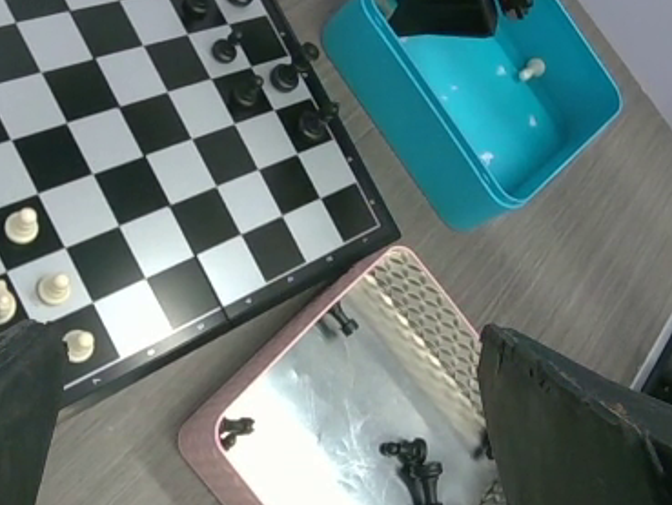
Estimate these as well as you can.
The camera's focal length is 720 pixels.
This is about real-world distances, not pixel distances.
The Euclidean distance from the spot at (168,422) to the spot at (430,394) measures 17.6 centimetres.
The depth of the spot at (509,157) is 57.9 centimetres.
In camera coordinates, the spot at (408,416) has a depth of 45.7 centimetres.
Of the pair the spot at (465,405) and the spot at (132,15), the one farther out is the spot at (465,405).
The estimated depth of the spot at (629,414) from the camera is 9.7 centimetres.
